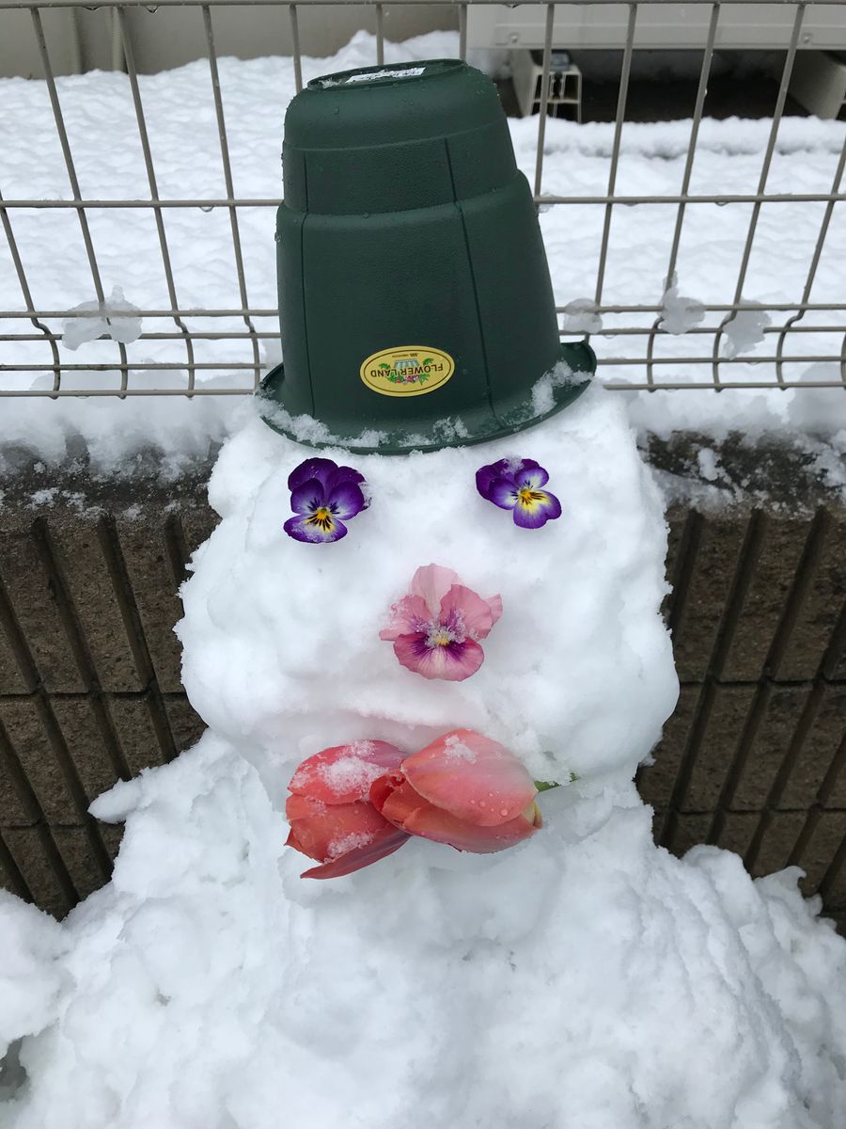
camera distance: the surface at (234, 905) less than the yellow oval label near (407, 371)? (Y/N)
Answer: N.
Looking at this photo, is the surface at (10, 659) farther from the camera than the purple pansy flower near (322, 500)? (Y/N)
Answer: Y.
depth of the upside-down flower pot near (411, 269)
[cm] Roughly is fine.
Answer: 60 cm.
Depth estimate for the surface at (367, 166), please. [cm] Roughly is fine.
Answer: 59 cm.
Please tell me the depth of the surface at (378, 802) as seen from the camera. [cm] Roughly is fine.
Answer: 60 cm.
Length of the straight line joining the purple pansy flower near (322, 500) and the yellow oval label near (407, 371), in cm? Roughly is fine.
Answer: 8 cm.
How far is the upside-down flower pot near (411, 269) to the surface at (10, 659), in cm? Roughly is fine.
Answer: 46 cm.
